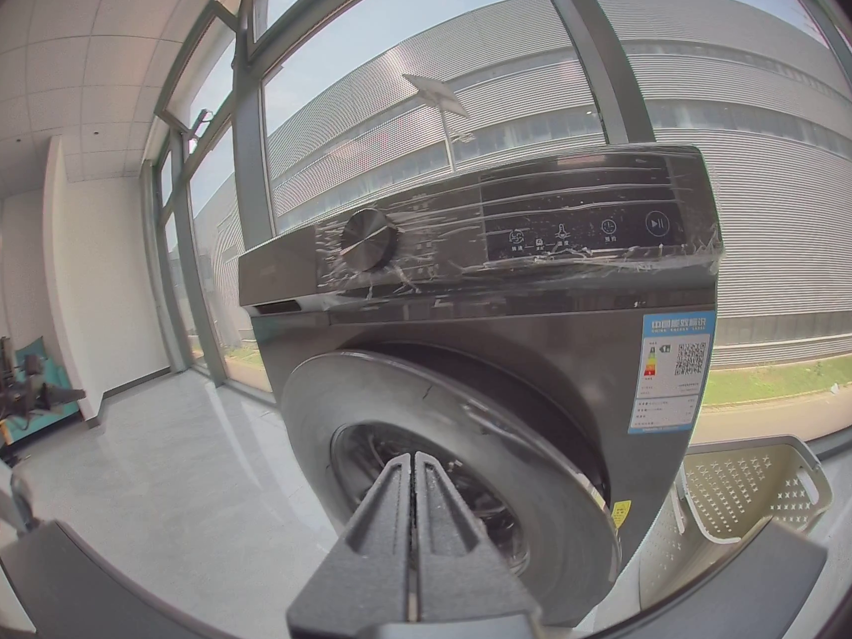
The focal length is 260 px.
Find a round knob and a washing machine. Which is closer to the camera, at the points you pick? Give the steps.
Round knob: pixel (369, 239), depth ≈ 23.0 cm
Washing machine: pixel (515, 321), depth ≈ 20.0 cm
Compare the depths: 20.0 < 23.0
Closer: washing machine
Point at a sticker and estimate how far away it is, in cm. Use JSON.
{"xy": [621, 508], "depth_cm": 19.0}
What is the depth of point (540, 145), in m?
0.585
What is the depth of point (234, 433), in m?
1.325
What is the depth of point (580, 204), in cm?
15.6
